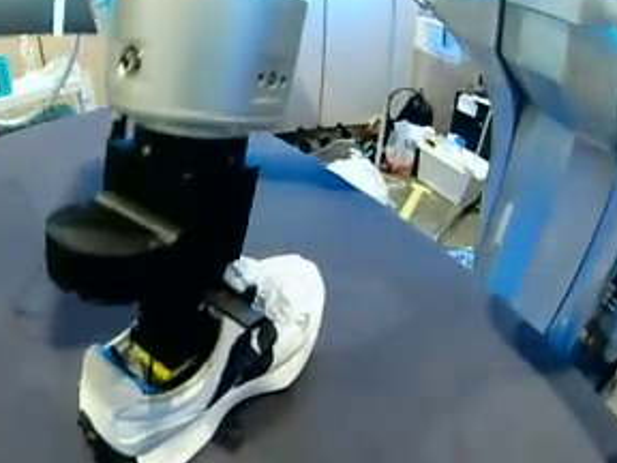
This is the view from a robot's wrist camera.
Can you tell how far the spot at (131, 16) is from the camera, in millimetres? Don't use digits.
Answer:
one hundred seventy-nine millimetres
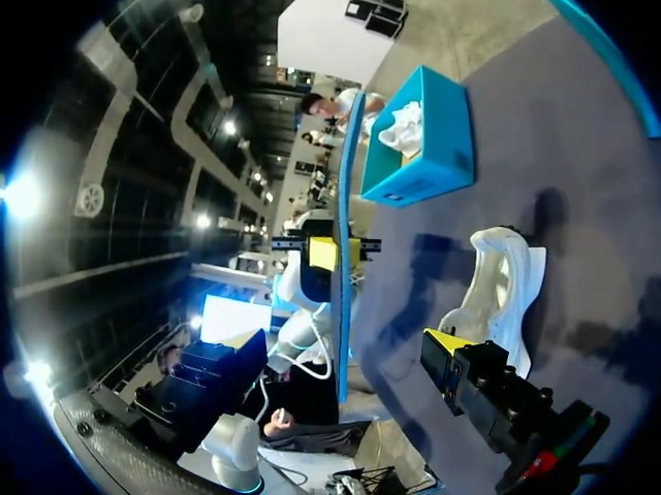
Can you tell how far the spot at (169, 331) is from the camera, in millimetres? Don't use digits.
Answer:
four thousand five hundred twenty-three millimetres
